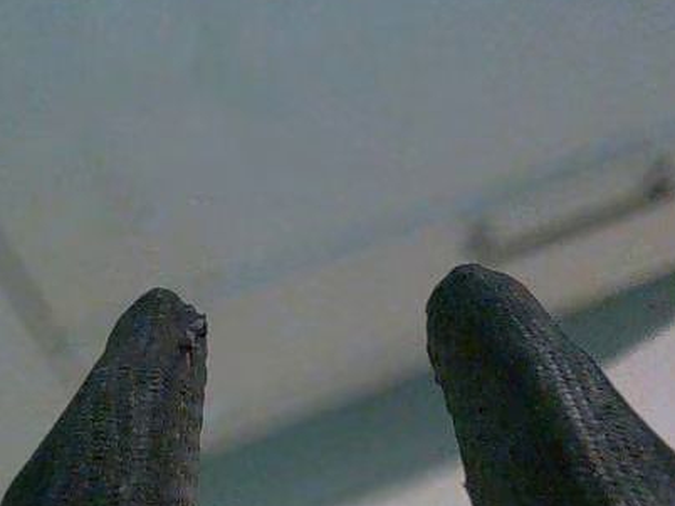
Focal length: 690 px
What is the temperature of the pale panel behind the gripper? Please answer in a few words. The photo cannot show that.
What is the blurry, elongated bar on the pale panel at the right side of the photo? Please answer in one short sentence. It appears to be a handle.
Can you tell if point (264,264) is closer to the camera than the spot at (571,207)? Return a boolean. True
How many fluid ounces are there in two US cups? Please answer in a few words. 16 US fluid ounces
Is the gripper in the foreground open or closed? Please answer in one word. Open
